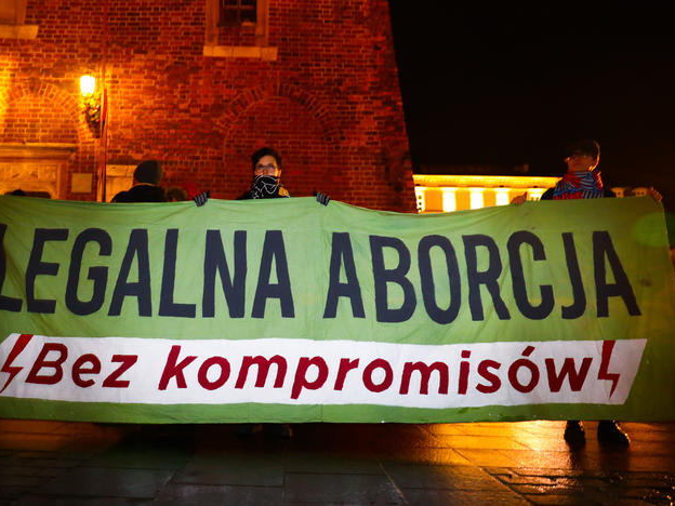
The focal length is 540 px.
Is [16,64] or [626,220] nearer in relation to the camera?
[626,220]

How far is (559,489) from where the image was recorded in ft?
8.66

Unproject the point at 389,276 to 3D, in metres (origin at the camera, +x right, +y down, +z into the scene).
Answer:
(0.35, 0.15, 3.65)

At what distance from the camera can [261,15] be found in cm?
886

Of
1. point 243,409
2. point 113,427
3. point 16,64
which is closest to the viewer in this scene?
point 243,409

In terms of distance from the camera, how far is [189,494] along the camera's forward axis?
2408 mm

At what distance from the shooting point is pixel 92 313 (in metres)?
3.44

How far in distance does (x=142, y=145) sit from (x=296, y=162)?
2.46 meters

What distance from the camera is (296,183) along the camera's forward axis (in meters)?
8.70

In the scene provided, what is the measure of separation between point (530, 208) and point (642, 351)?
1.17 m

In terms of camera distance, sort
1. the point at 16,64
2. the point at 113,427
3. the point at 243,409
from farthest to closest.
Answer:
the point at 16,64 > the point at 113,427 > the point at 243,409

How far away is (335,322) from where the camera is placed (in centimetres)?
349

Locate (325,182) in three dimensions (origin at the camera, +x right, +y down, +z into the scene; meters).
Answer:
(-0.20, -1.14, 8.74)

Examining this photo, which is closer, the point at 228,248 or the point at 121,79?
the point at 228,248

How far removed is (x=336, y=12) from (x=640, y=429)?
24.4ft

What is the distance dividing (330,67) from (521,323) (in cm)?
645

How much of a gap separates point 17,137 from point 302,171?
4.47 m

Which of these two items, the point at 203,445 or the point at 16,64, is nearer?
the point at 203,445

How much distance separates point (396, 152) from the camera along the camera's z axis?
882cm

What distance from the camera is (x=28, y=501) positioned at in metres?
2.25

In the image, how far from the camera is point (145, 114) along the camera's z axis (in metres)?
8.58

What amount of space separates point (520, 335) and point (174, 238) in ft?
7.78

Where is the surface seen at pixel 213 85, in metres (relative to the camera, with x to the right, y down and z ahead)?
(-1.99, -2.68, 8.69)
